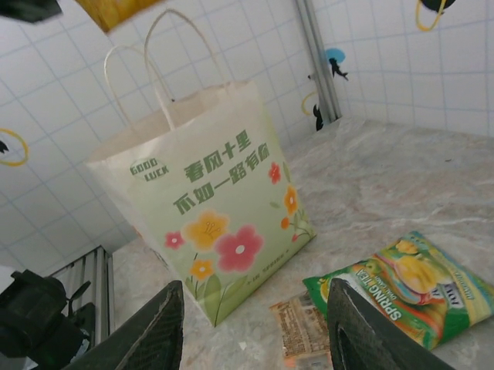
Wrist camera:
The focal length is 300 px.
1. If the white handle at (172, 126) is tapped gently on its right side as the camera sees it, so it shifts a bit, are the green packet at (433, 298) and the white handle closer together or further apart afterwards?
further apart
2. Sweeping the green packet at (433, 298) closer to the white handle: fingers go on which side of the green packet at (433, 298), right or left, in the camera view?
right
